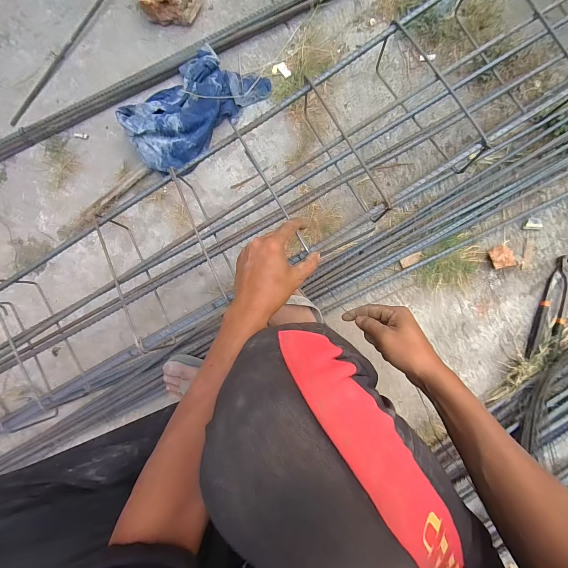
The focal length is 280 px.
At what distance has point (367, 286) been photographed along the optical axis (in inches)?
24.81

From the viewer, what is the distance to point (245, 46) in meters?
0.672

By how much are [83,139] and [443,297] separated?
3.007 ft

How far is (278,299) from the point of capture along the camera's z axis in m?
0.356

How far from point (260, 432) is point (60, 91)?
942 mm

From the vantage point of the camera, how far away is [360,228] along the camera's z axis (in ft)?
2.066

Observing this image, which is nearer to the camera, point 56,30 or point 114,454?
point 114,454

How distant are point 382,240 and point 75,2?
3.196 ft

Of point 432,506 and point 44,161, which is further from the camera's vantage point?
point 44,161

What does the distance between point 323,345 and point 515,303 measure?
62.1 cm

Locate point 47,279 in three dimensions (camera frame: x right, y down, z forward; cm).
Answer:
(-57.3, -1.0, 68.9)

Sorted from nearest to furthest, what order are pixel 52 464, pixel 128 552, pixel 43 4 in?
pixel 128 552
pixel 52 464
pixel 43 4

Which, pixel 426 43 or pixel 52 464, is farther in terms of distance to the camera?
pixel 426 43

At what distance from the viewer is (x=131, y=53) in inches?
27.42

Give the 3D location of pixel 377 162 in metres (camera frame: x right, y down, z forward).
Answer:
(0.154, -0.200, 0.469)

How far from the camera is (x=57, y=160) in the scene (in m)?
0.692

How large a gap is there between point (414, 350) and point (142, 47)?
90.3 cm

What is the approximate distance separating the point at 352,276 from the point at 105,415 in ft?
2.146

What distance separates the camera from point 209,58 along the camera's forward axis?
624 mm

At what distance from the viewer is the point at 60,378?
68.7 centimetres

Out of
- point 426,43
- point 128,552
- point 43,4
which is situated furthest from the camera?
point 43,4

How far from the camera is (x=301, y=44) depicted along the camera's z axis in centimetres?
65.9

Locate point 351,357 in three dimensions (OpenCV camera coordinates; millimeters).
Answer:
(46, 50, 194)
